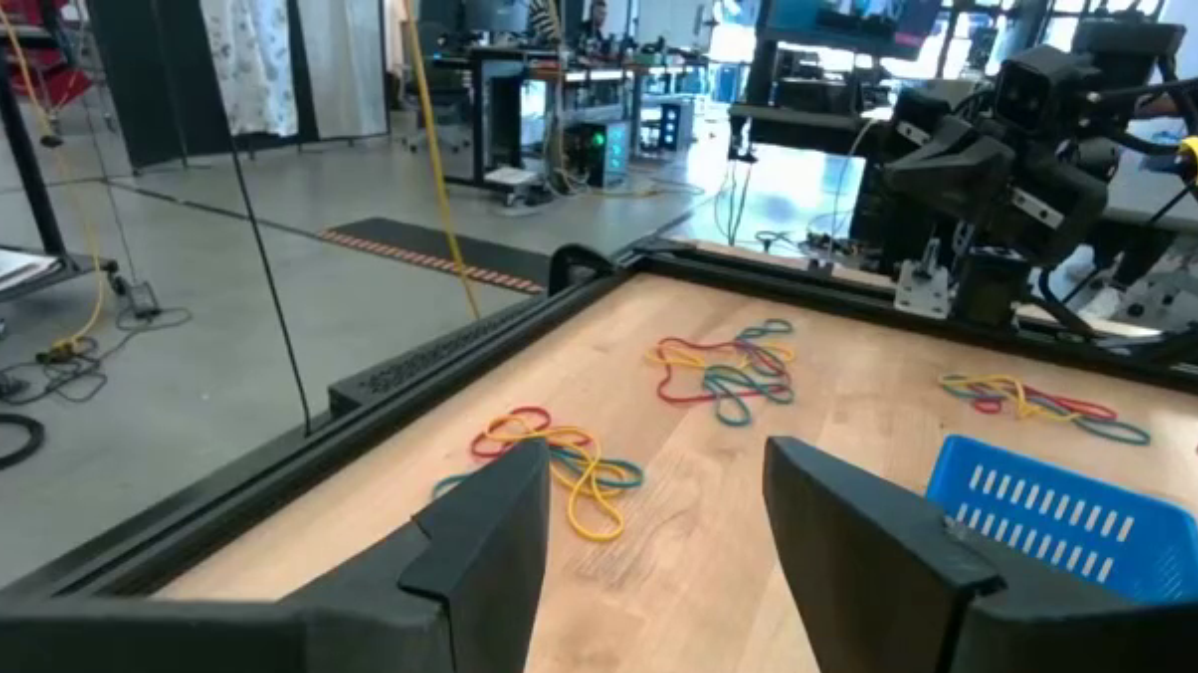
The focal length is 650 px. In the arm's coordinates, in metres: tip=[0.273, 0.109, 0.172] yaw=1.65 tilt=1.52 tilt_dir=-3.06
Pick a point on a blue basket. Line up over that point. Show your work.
Blue basket: pixel (1117, 536)
Going straight down, the gripper lands: below the picture
Error right in the picture ≈ 0.269 m
Error up in the picture ≈ 0.179 m
Picture right, in the arm's axes = (cos(yaw), sin(yaw)) = (cos(1.65), sin(1.65)) = (-0.079, 0.997)
Picture up, in the arm's axes = (-sin(yaw), cos(yaw)) = (-0.997, -0.079)
Move = error right * picture right + error up * picture up = 0.269 * (-0.079, 0.997) + 0.179 * (-0.997, -0.079) = (-0.200, 0.254) m
Goal = tip + move = (0.273, 0.109) + (-0.200, 0.254) = (0.073, 0.363) m
Distance to move = sqrt((-0.200)^2 + 0.254^2) = 0.323 m
Lined up to begin with (within 0.02 m)? 0.323 >= 0.02, so no
